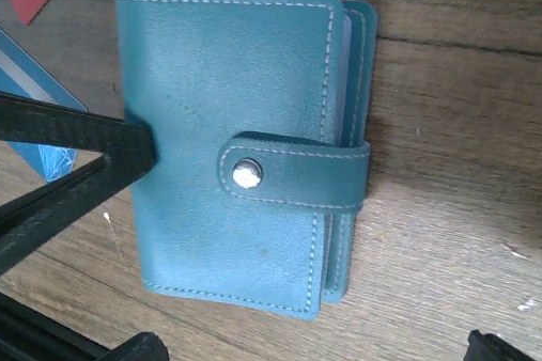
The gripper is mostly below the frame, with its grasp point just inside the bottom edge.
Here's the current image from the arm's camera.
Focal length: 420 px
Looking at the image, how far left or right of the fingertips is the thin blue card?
15.9 cm left
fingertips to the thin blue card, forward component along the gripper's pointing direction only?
14.6 cm
